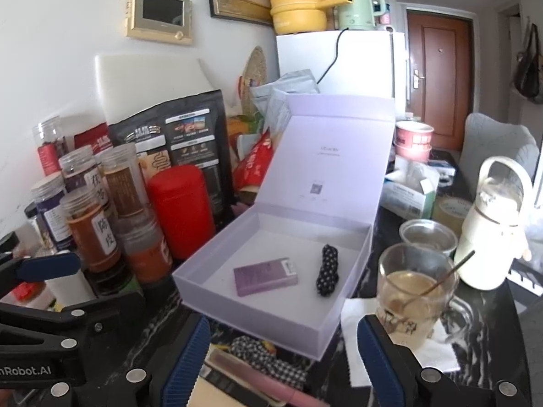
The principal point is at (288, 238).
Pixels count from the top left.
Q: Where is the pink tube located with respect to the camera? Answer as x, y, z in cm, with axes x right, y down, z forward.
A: [-0.7, 14.1, 25.2]
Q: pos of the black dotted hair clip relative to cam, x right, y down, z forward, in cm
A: [6.1, 3.8, 39.5]
